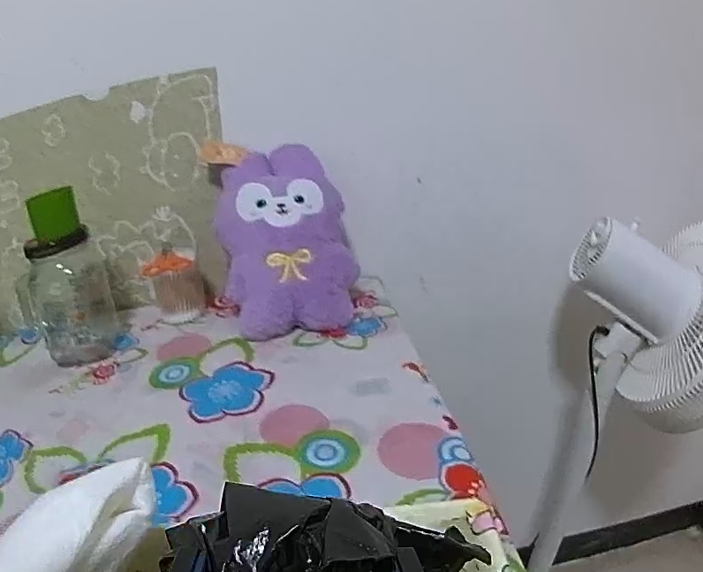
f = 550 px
Prompt: Find the depth of pixel (160, 22). I need it in inches.
Response: ~21.6 in

Prompt: Need to know if pixel (453, 344) is further from the camera than pixel (240, 335).
Response: Yes

Prompt: How much distance lies between pixel (453, 344) and pixel (653, 370), point to point, in inches?
Response: ~11.3 in

Prompt: Identify the one closer to the camera: pixel (586, 548) or pixel (653, 370).
Response: Pixel (653, 370)

Prompt: Camera-to-pixel (689, 317) range, in inches?
Response: ~22.1 in

Prompt: Report the depth value at pixel (244, 284). I need it in inches.
Response: ~21.4 in

